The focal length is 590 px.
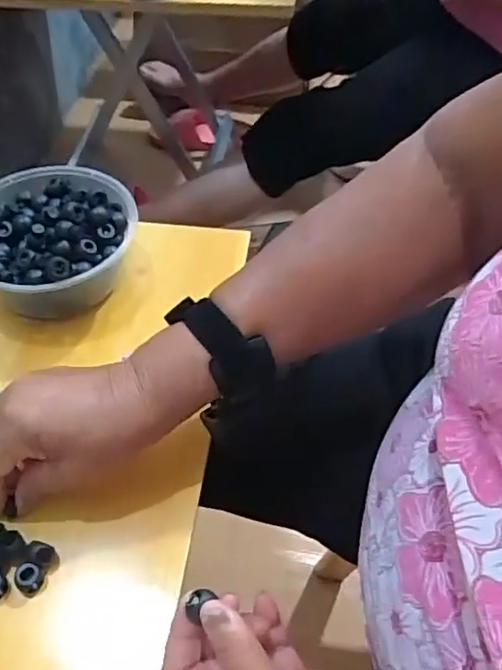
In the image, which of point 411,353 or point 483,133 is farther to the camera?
point 411,353

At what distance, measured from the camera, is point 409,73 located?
3.148ft

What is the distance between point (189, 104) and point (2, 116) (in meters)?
0.484

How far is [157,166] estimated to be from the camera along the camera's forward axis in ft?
4.998

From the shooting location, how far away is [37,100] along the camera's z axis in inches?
53.78

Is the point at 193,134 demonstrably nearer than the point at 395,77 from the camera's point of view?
No

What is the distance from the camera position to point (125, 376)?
1.124 ft

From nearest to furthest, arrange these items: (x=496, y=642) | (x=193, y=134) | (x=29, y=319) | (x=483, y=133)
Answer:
1. (x=496, y=642)
2. (x=483, y=133)
3. (x=29, y=319)
4. (x=193, y=134)

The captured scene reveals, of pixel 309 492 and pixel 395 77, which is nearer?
pixel 309 492

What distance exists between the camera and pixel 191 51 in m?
1.544

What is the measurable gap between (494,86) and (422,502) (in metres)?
0.207

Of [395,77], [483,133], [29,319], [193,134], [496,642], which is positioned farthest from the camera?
[193,134]

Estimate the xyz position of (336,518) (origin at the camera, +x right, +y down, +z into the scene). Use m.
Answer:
(0.064, 0.150, 0.473)

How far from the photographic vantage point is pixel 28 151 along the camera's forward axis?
1.328 metres

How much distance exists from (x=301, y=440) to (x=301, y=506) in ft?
0.176

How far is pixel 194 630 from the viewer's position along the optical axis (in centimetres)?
29.3

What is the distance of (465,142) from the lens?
31.8 centimetres

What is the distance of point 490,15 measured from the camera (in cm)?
90.4

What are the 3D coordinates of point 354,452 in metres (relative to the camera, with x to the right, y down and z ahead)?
(0.076, 0.097, 0.476)

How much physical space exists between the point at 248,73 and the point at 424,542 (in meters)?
1.363

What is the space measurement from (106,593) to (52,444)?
10.4 cm

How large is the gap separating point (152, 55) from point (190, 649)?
1513mm

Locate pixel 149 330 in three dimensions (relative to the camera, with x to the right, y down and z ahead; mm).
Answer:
(-87, 0, 478)
